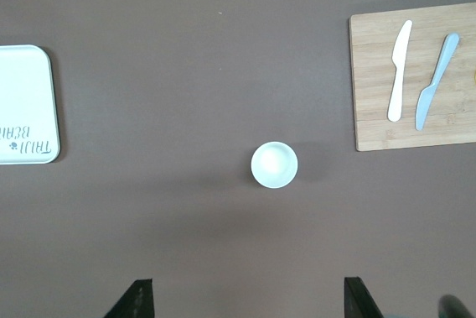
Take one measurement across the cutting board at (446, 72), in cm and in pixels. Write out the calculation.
Actual span: about 24.0 cm
Edge pixels: (441, 6), (452, 143)
Apparent span = sqrt((452 - 441)^2 + (143 - 6)^2) = 137 px
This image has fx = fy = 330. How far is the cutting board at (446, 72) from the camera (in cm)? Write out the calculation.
Depth = focal length * actual span / apparent span = 330 * 24.0 / 137 = 57.8 cm
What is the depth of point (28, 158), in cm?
62.6
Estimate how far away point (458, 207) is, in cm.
60.7
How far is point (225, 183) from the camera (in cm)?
62.1
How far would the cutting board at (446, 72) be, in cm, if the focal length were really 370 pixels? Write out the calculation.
Depth = focal length * actual span / apparent span = 370 * 24.0 / 137 = 64.8 cm
